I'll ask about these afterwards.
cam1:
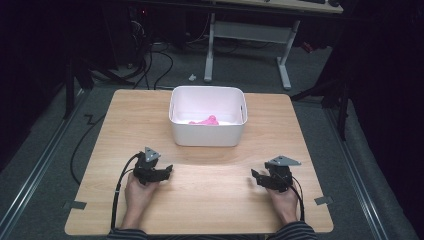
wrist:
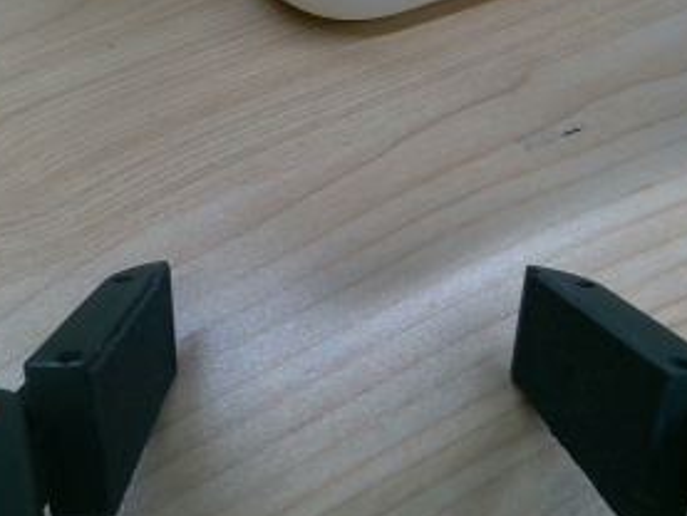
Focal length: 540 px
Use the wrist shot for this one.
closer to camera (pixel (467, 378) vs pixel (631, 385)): pixel (631, 385)
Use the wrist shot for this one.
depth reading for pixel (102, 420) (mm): 60
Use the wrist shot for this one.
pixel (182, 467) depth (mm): 95
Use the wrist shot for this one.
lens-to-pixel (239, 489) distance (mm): 94
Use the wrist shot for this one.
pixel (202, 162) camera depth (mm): 131
